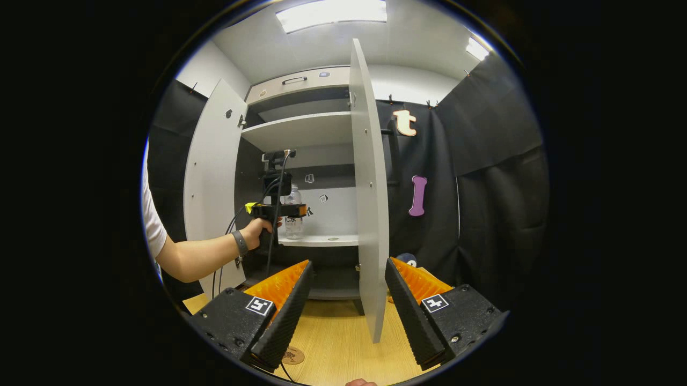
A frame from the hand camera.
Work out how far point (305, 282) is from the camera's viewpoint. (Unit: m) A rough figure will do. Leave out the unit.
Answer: 0.12
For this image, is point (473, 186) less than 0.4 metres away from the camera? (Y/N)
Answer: N
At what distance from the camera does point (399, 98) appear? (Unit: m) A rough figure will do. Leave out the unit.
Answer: 0.95
